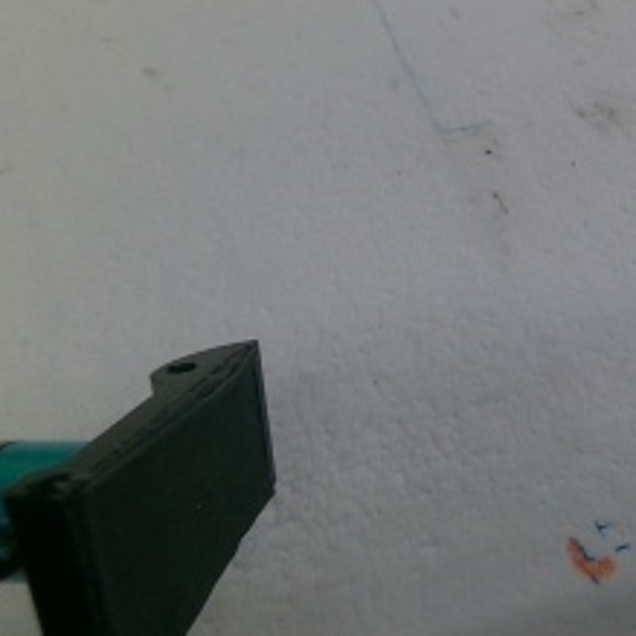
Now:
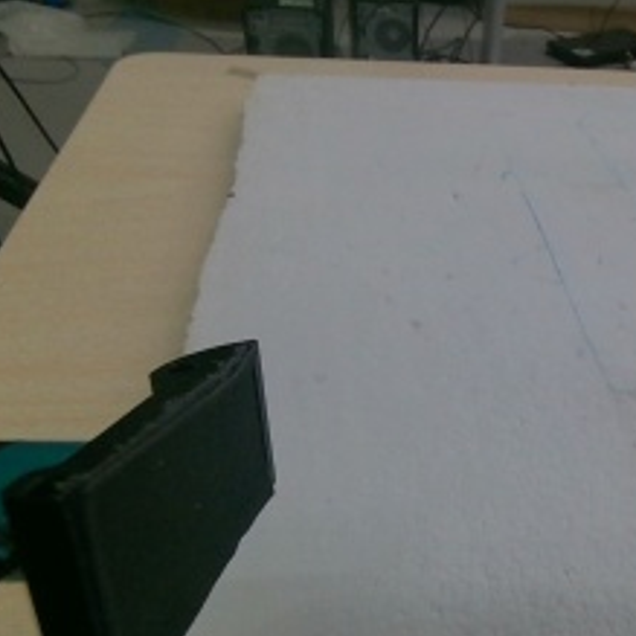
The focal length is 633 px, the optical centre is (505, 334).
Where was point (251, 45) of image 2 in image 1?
out of view
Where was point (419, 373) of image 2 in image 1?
[159, 141]
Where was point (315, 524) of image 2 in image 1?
[7, 376]
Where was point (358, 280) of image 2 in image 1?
[58, 16]
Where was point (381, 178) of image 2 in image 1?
out of view
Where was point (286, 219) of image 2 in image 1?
out of view
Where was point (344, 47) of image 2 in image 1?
out of view
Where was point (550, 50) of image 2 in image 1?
out of view
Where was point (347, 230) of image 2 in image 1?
out of view
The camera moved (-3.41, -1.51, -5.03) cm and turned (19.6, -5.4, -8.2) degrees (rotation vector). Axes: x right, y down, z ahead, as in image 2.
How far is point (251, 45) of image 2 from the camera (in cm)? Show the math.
Same point in image 1: out of view, so can't triangulate
Depth ≈ 136.6 cm
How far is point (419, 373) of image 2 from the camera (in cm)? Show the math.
Same point in image 1: (159, 141)
Lens distortion: small
Without the rotation = (159, 141) rotated by (-19.6, 5.4, 8.2) degrees = (262, 327)
Disparity in x = 262 − 419 = -157 px
Pixels from centre = 262 − 505 = -243 px
Depth = (focal length × move right − pixels from centre × move ahead) / disparity = (633 × (-3.41) − (-243) × (-5.03)) / (-157) = (-2158.53 − 1222.29) / (-157) = -3380.82 / (-157) = 21.5 cm
